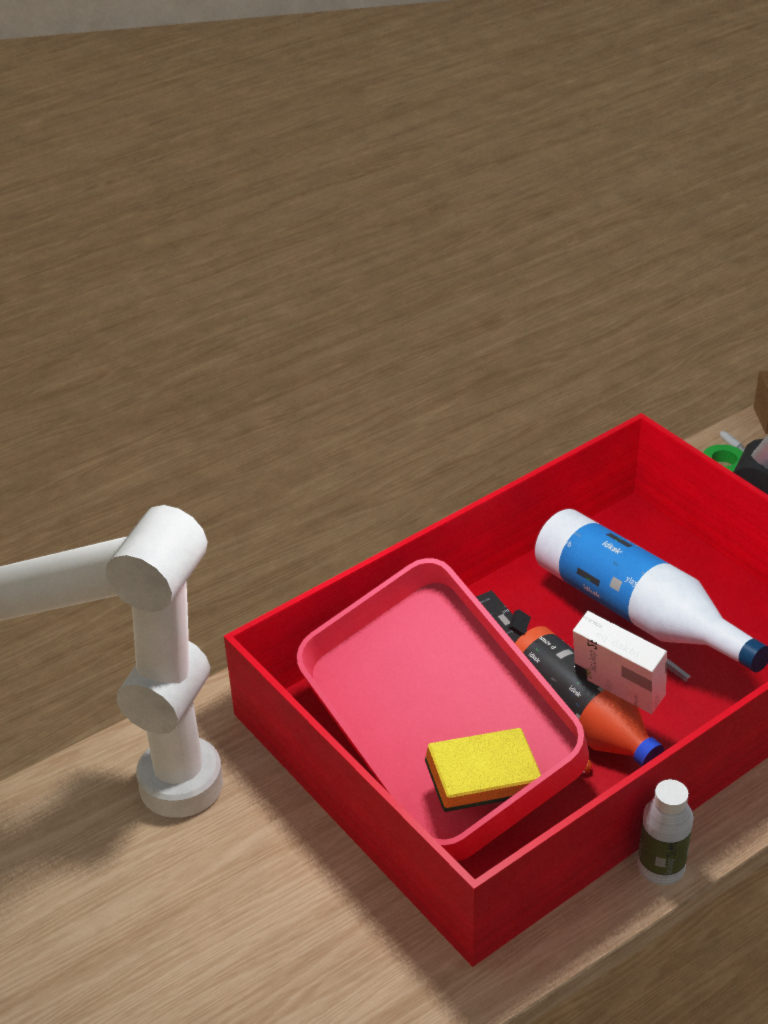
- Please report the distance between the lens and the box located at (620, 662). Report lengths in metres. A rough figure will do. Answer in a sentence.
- The box located at (620, 662) sits 1.5 metres from the camera.
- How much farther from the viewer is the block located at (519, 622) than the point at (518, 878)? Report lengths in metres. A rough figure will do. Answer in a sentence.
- With the point at (518, 878) set to zero depth, the block located at (519, 622) sits at 0.3 metres.
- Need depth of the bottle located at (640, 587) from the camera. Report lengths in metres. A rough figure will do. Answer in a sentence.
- Relative to the camera, the bottle located at (640, 587) sits at a depth of 1.6 metres.
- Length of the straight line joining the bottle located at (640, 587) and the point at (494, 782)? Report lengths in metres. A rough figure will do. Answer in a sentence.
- Measured in 3D, the distance from the bottle located at (640, 587) to the point at (494, 782) is 0.3 metres.
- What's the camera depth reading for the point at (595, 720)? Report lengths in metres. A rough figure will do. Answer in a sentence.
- The camera sees the point at (595, 720) at a depth of 1.6 metres.
